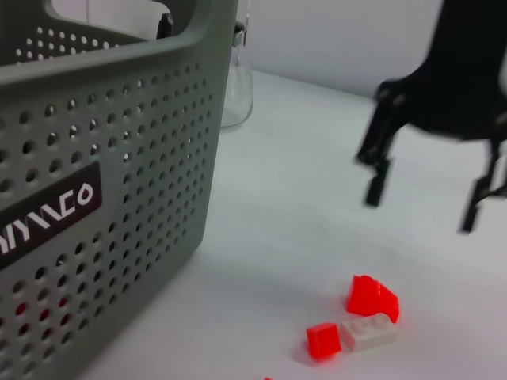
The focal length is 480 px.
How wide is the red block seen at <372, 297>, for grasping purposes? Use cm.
It measures about 3.1 centimeters.
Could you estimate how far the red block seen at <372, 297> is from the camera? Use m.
The camera is 0.308 meters from the red block seen at <372, 297>.
